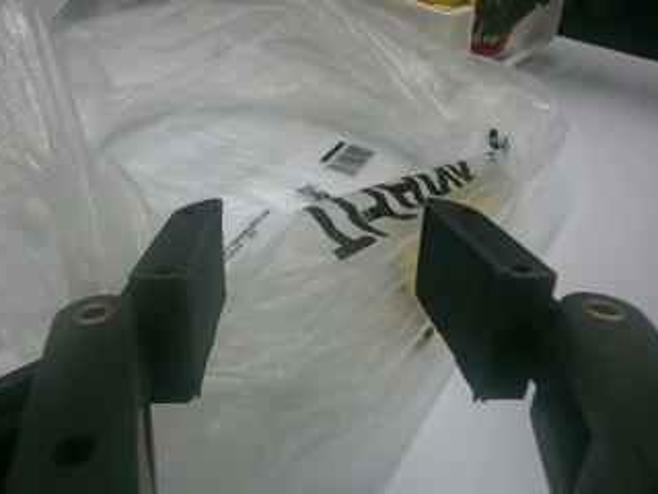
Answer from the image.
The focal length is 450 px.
> Is it the case that the spot at pixel 566,289 lies farther from the camera than the spot at pixel 169,371?
Yes
> the spot at pixel 638,264 vs the spot at pixel 165,283, which is further away
The spot at pixel 638,264
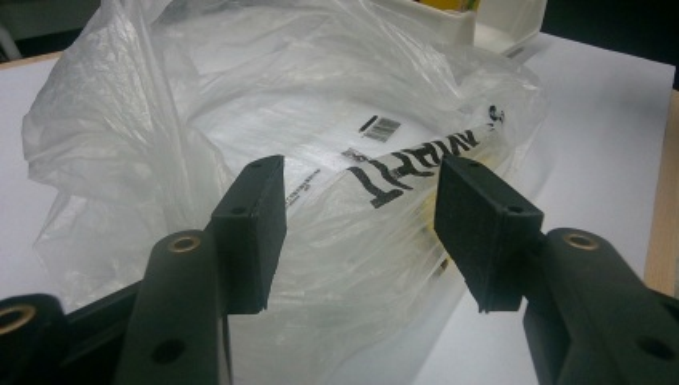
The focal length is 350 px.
> Is it the case that the spot at pixel 658,60 lies farther from the camera than the spot at pixel 127,100?
Yes
> the spot at pixel 285,348 vs the spot at pixel 61,210, which is further away
The spot at pixel 61,210
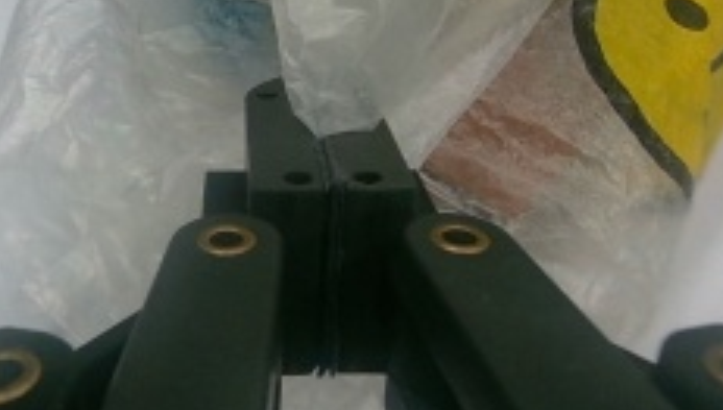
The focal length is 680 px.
> Is it the case that the spot at pixel 189,236 lies farther from the camera than the spot at pixel 276,86?
No
> the spot at pixel 627,39 vs the spot at pixel 370,223, which is further away
The spot at pixel 627,39
